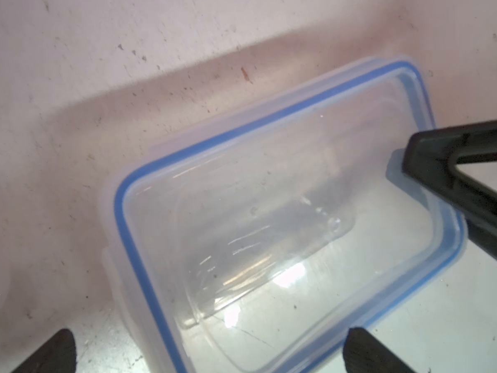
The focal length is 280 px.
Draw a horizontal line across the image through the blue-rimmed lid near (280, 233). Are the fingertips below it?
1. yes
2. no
1.
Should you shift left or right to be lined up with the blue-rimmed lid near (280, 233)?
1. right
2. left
1.
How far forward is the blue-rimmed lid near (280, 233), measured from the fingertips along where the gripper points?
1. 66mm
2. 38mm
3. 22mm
1.
